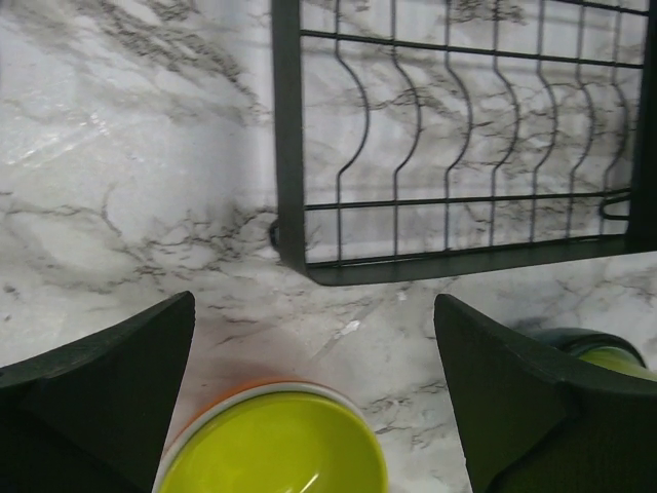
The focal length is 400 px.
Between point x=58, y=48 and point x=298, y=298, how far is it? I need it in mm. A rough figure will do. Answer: 177 mm
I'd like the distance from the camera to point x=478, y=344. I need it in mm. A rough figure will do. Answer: 106 mm
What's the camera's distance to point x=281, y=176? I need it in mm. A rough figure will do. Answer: 229 mm
